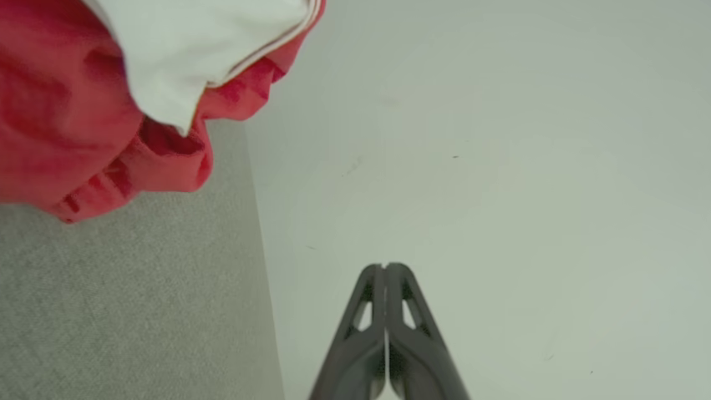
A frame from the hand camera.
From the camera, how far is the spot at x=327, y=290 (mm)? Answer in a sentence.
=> From where the picture was taken, the spot at x=327, y=290 is about 743 mm away.
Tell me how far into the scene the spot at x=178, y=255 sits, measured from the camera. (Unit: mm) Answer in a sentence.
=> The camera sees the spot at x=178, y=255 at a depth of 222 mm.
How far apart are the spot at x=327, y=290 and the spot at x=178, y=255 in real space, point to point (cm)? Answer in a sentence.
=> The distance of the spot at x=327, y=290 from the spot at x=178, y=255 is about 54.0 cm.
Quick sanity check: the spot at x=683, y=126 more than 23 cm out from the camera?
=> yes
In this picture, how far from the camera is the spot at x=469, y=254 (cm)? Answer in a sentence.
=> Seen from the camera, the spot at x=469, y=254 lies at a depth of 67.9 cm.
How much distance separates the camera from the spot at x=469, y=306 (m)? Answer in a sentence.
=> The spot at x=469, y=306 has a depth from the camera of 0.729 m.
